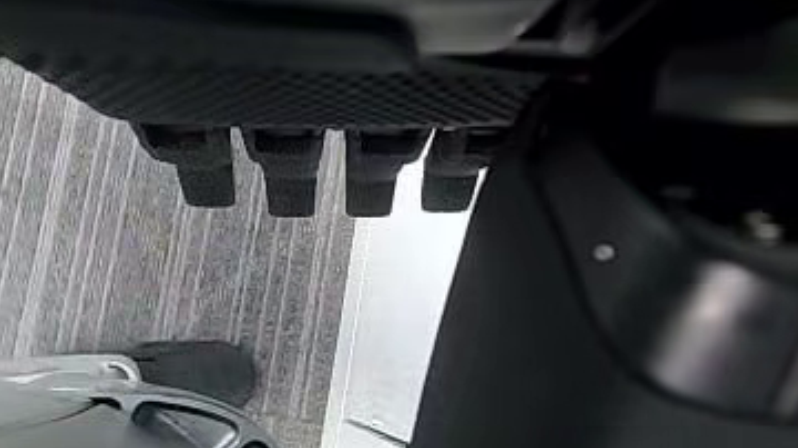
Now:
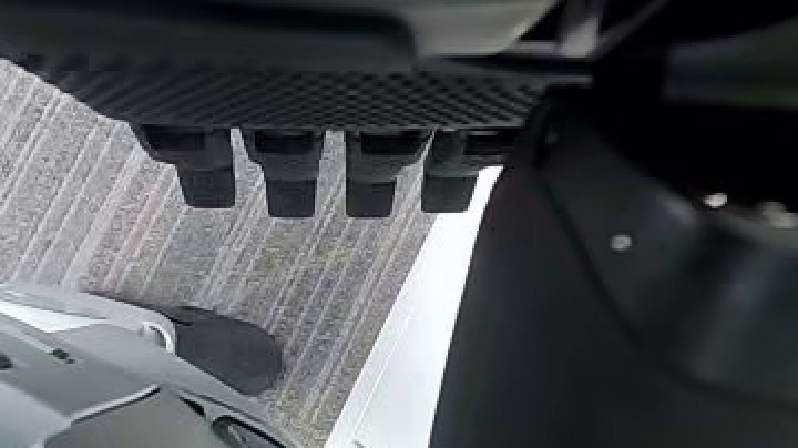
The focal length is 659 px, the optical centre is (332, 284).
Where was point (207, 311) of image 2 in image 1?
[167, 341]
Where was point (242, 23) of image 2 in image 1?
on the gripper
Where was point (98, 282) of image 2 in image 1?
[51, 347]
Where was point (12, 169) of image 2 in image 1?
out of view
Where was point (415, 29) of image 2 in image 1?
on the gripper
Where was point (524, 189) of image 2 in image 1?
on the gripper
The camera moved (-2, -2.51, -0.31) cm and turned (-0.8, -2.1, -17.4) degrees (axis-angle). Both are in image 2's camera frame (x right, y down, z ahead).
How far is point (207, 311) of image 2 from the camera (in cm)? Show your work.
Same point in image 1: (167, 341)
Lens distortion: small
Corrected for the turn = (167, 341) rotated by (0.8, 2.1, 17.4) degrees = (184, 284)
Parallax in y = 284 - 311 = -27 px
Pixels from centre = 284 - 284 = 0 px
Depth = (focal length * move down - pixels from centre * move ahead) / parallax = (659 * (-2.51) - 0 * (-0.31)) / (-27) = (-1654.09 - 0) / (-27) = -1654.09 / (-27) = 61.3 cm
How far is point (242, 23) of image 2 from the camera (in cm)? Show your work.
Same point in image 1: it moves with the camera, so can't triangulate
Depth by eye ≈ 5.5 cm
